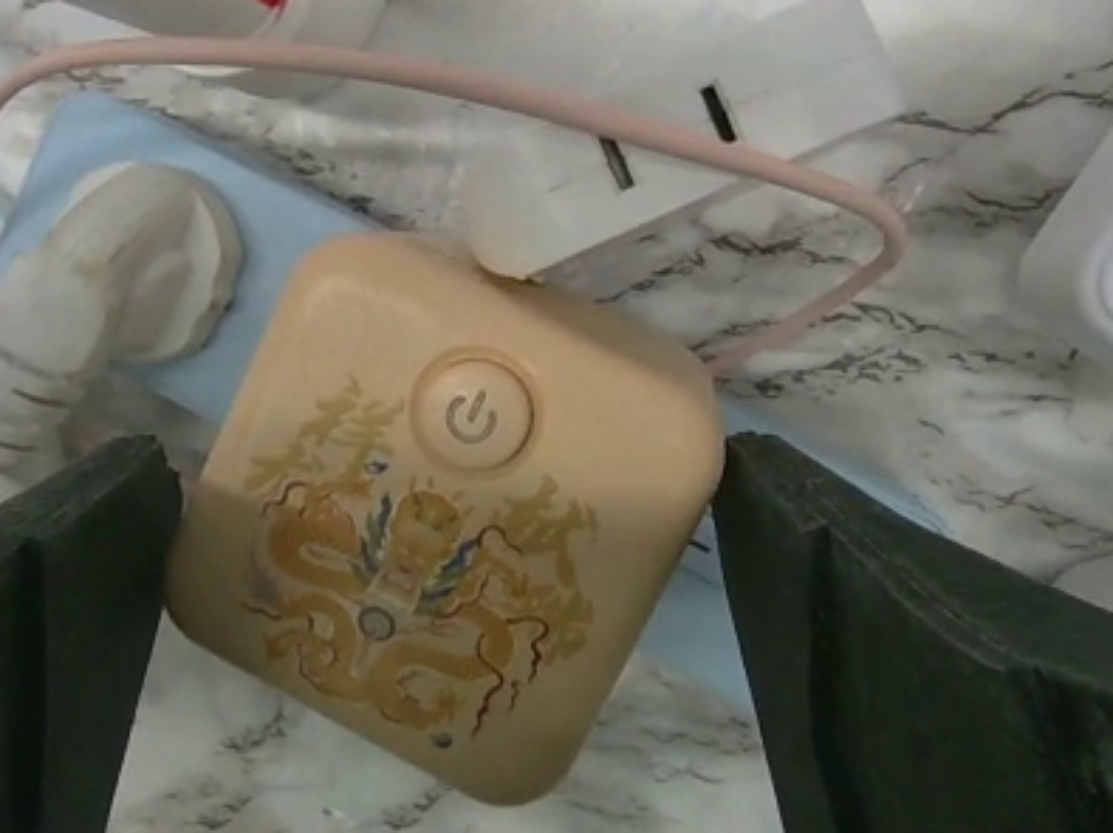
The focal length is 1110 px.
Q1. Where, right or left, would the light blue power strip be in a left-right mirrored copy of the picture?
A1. Right.

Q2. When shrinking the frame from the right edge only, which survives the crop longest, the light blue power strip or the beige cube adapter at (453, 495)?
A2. The light blue power strip.

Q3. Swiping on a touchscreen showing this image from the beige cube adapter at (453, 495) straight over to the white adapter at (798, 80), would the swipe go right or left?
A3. Right.

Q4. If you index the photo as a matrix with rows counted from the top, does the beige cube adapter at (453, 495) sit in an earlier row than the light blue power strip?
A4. No.

